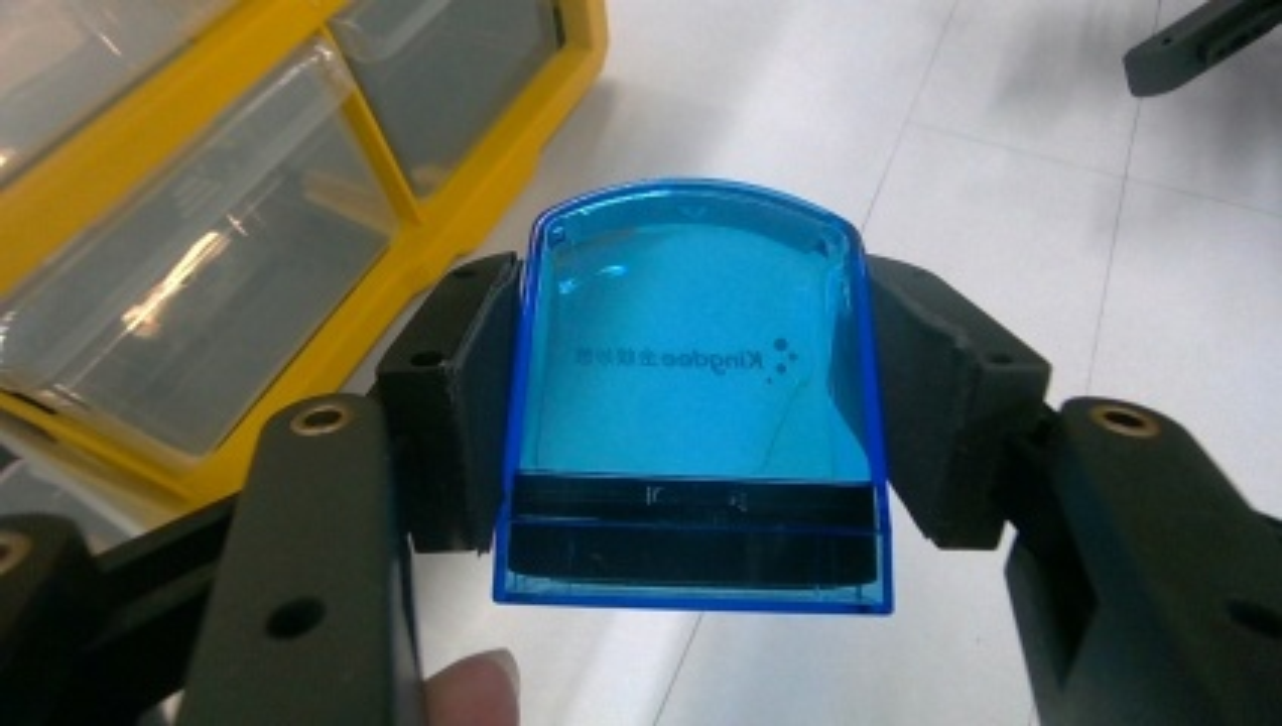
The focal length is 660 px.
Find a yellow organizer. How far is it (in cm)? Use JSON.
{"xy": [243, 204], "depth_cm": 18.6}
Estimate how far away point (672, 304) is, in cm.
9.8
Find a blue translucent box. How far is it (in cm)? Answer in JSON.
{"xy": [696, 482], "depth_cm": 9.0}
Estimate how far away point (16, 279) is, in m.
0.139
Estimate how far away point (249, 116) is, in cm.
17.3
